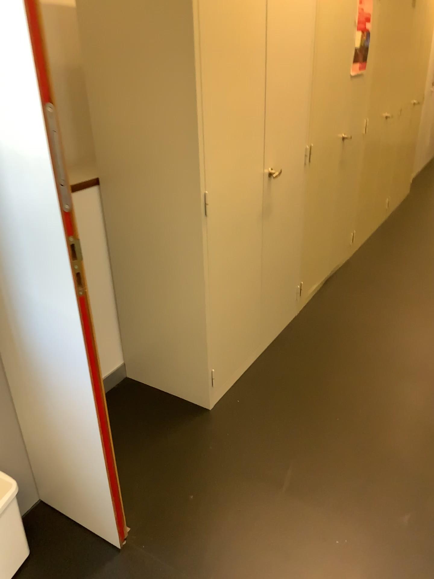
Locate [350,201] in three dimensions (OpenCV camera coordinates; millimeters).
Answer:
(955, -582, 3428)

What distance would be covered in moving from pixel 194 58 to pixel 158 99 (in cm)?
20

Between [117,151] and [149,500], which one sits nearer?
[149,500]

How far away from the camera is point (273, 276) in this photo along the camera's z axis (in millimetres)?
2494

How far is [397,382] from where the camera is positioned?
2295mm

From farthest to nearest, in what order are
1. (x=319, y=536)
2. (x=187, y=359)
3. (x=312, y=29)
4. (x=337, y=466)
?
(x=312, y=29) → (x=187, y=359) → (x=337, y=466) → (x=319, y=536)

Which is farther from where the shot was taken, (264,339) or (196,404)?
(264,339)

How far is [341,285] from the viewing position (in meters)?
3.26

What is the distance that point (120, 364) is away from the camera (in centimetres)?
238

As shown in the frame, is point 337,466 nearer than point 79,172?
Yes

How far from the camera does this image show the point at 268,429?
80.5 inches

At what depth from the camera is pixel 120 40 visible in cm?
165

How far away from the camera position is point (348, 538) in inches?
62.2

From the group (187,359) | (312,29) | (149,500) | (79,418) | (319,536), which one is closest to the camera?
(79,418)

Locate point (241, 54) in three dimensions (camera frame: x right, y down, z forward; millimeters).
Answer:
(95, -846, 1783)

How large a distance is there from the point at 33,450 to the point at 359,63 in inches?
111

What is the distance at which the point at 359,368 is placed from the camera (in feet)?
7.87

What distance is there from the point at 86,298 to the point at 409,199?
4351 millimetres

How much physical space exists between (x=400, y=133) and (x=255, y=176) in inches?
115

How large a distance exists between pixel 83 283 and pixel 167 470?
97cm

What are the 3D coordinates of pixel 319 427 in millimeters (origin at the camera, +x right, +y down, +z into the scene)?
(436, 612, 2045)

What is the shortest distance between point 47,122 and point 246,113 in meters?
1.07

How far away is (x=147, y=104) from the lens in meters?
1.71
